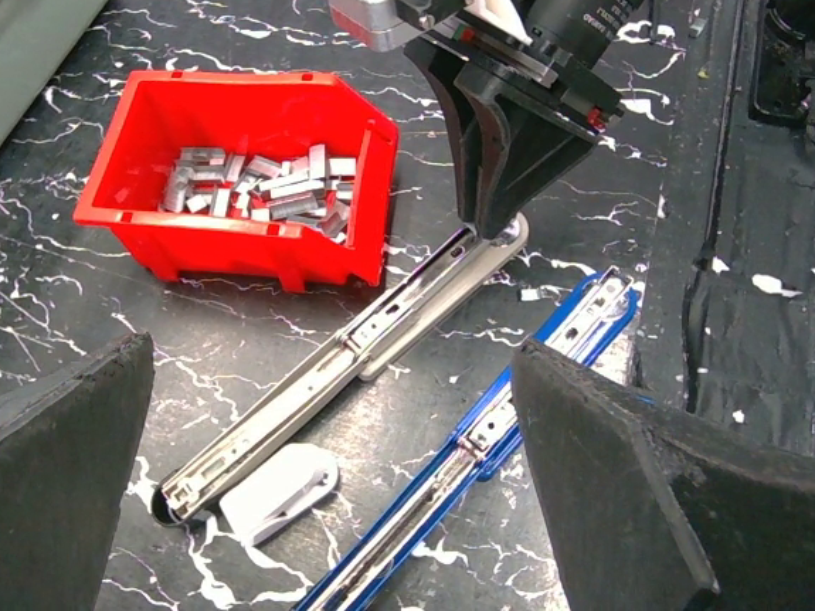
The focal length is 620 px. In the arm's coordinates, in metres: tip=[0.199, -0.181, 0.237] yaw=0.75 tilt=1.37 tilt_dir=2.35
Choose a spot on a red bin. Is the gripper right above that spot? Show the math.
Red bin: pixel (264, 115)
Where the gripper would land: (375, 495)
Error right in the image ≈ -0.068 m
Error up in the image ≈ 0.242 m
Image right, in the arm's axes = (cos(yaw), sin(yaw)) = (cos(0.75), sin(0.75)) = (0.732, 0.682)
Image up, in the arm's axes = (-sin(yaw), cos(yaw)) = (-0.682, 0.732)
Move = error right · image right + error up · image up = -0.068 · (0.732, 0.682) + 0.242 · (-0.682, 0.732) = (-0.215, 0.131) m
Goal = tip + move = (0.199, -0.181) + (-0.215, 0.131) = (-0.016, -0.050) m
Distance to move = √((-0.215)² + 0.131²) = 0.252 m
Lined up (within 0.02 m)? 0.252 ≥ 0.02, so no
